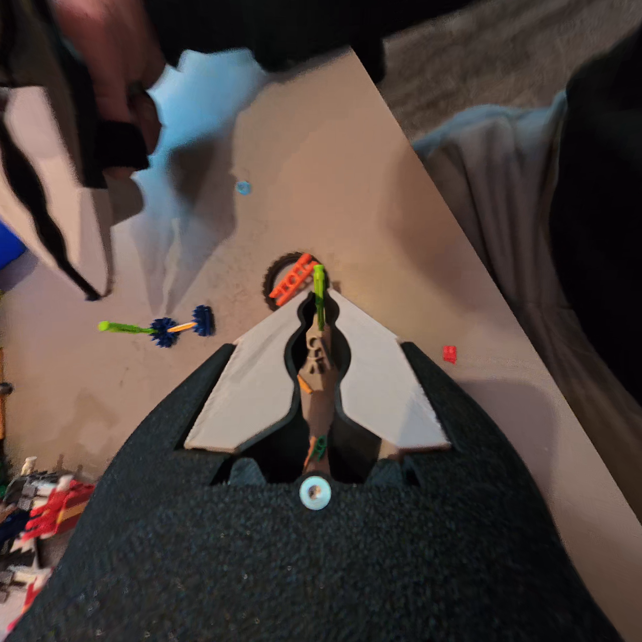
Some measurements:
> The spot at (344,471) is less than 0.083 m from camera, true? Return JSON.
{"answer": false}
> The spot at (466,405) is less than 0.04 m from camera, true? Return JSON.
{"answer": false}
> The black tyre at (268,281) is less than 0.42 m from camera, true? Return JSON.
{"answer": true}
